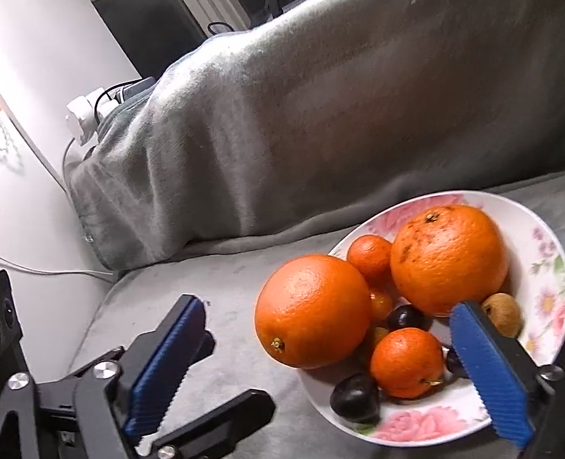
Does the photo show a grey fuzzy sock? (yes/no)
no
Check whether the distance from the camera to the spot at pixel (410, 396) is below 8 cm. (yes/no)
no
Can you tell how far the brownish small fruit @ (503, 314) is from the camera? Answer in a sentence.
That's 14.2 cm.
